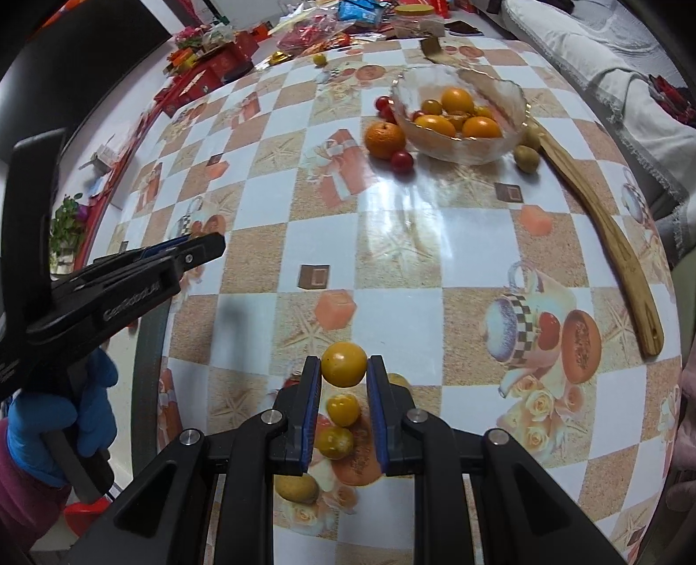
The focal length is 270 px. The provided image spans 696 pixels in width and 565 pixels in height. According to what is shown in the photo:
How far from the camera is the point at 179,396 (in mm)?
207

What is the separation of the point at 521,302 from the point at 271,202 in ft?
0.76

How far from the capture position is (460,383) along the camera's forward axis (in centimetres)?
15.5

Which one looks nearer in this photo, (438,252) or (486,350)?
(486,350)

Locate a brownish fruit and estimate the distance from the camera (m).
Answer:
(298, 488), 0.138 m

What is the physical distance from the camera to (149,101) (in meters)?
1.31

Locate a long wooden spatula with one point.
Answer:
[614,234]

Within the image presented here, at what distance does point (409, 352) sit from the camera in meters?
0.17

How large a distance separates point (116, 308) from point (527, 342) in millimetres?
229

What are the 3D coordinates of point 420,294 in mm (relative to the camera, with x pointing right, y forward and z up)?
(50, 182, -8)

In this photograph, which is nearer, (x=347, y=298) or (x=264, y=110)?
(x=347, y=298)

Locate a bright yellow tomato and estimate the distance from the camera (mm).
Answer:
(343, 371), 108 mm

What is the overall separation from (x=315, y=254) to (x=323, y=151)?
4.65 inches

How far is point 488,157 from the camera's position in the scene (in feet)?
0.58

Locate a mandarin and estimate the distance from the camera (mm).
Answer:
(384, 139), 206 mm

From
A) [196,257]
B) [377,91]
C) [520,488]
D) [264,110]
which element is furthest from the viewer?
[264,110]

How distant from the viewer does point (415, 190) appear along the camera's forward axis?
0.21 meters

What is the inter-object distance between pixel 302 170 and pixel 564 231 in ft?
0.80

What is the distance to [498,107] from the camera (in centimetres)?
20.4

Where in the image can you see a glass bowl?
[508, 91]

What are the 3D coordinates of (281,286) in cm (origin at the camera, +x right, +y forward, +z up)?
(-5.3, 21.3, -0.3)

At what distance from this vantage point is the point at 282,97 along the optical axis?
321mm
